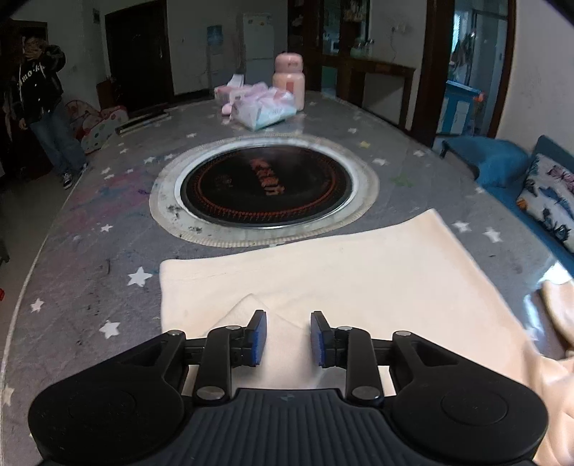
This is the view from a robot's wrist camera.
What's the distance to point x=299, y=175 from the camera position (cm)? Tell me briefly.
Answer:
The depth is 36.2cm.
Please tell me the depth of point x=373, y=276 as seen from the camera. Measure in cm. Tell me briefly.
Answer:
Close to 21.7cm.
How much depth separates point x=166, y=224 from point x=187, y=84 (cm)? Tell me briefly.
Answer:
Depth difference is 328.8cm.
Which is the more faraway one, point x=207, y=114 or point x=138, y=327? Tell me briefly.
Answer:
Point x=207, y=114.
